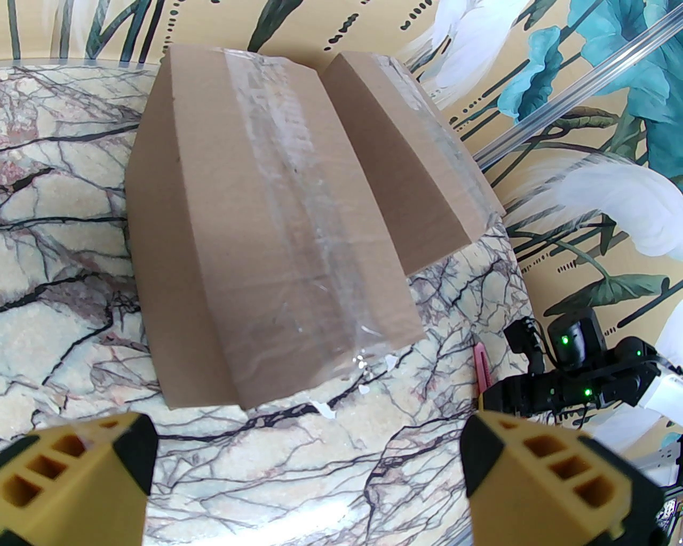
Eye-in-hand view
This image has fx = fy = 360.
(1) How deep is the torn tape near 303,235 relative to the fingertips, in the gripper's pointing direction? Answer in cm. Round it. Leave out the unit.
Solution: 11
